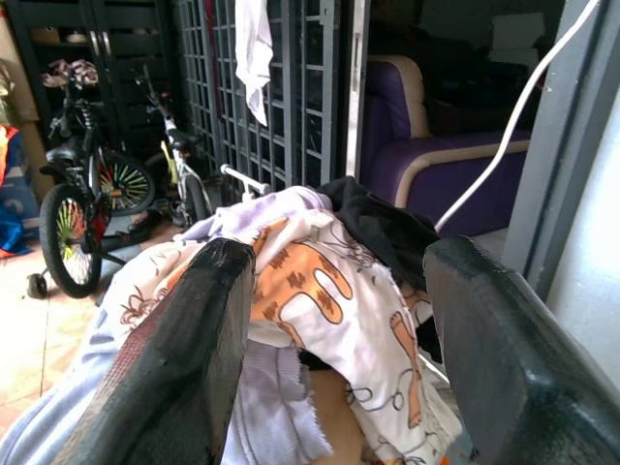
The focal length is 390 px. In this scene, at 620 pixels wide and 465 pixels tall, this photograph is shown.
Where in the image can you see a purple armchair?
(435, 166)

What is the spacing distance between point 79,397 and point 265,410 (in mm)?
135

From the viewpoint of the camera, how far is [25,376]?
1143 millimetres

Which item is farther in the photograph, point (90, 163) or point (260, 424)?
point (90, 163)

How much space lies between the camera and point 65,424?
0.249 meters

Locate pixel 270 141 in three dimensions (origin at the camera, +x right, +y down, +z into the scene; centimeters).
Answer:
(-14.1, -31.0, 145.1)

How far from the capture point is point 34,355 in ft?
3.975

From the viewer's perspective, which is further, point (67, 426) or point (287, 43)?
point (287, 43)

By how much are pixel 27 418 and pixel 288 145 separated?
1133mm

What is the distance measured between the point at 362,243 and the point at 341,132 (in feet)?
3.282

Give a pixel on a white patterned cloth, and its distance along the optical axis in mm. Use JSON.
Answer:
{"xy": [328, 291], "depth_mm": 251}

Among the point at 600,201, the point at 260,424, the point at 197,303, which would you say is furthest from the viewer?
the point at 600,201

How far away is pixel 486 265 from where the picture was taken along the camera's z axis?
78mm

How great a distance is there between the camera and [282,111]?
1377mm

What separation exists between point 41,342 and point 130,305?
51.30 inches

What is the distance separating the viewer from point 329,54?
1108 millimetres

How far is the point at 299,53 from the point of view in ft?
3.953

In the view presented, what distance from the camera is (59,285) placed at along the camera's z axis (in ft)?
4.228

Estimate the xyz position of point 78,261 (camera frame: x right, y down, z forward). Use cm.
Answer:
(-84.0, 12.8, 143.3)
